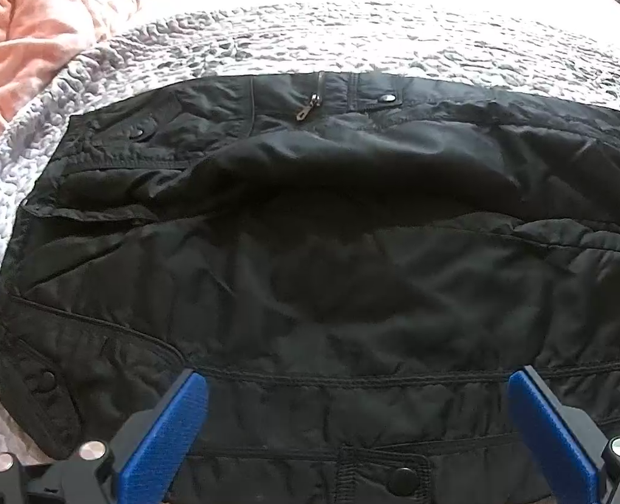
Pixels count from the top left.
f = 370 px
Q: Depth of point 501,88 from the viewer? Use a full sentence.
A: The depth at point 501,88 is 0.361 m.
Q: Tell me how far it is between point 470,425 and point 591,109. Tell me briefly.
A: Straight-line distance, point 470,425 to point 591,109: 0.365 m.
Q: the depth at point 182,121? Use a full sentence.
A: From where the picture was taken, point 182,121 is about 0.347 m away.
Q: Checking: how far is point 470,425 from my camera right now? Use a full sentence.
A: The camera sees point 470,425 at a depth of 0.194 m.
